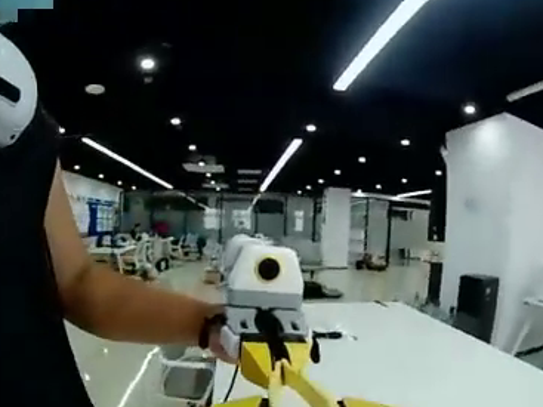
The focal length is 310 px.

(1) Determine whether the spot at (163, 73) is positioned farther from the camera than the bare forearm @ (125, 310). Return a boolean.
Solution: True
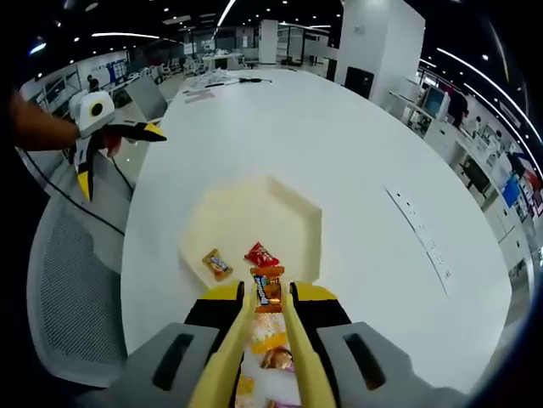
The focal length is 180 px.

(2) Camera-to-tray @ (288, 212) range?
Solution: Around 0.3 m.
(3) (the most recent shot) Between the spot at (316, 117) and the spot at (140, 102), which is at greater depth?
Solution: The spot at (140, 102).
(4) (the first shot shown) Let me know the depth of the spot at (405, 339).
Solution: Around 1.2 m.
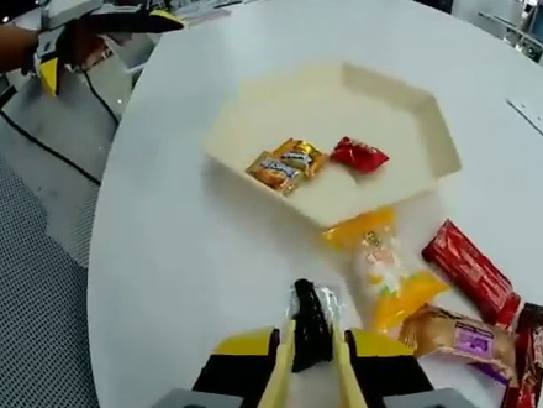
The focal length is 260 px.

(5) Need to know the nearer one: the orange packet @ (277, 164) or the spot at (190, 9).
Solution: The orange packet @ (277, 164).
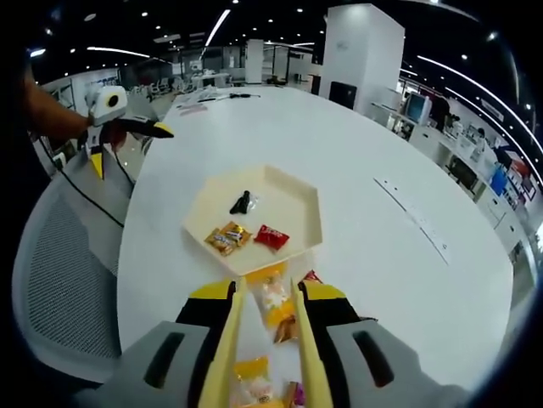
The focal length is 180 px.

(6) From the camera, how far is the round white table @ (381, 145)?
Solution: Around 0.6 m.
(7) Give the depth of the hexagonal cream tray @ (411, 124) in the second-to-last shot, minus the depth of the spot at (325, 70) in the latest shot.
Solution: -2.2 m.
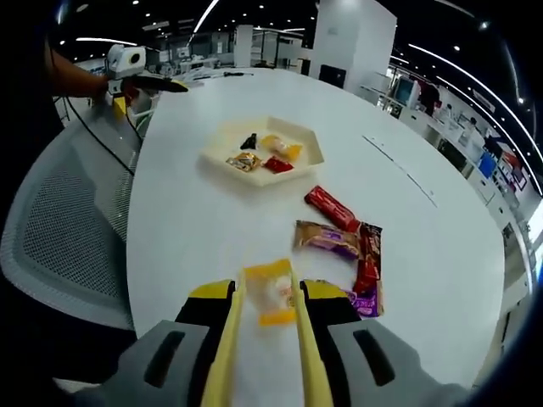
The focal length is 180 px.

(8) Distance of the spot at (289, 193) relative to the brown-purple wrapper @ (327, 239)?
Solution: Around 0.1 m.
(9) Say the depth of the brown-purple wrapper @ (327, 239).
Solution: Around 0.2 m.
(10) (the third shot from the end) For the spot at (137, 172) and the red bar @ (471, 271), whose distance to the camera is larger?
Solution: The spot at (137, 172).
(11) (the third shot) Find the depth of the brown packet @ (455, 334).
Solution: Around 0.1 m.
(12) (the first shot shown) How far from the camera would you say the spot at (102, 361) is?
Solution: Around 2.4 m.
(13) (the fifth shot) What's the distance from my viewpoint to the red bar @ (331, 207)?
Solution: Around 0.2 m.
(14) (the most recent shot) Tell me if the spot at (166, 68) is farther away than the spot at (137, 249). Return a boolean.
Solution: True
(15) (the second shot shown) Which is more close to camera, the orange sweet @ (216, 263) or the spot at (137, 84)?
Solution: The orange sweet @ (216, 263).
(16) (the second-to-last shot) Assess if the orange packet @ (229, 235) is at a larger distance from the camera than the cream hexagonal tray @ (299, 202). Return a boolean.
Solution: False
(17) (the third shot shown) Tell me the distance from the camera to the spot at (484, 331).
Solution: Around 0.1 m.
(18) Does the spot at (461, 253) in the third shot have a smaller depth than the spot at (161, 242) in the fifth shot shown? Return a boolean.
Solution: True
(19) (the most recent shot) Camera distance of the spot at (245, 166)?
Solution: Around 0.3 m.
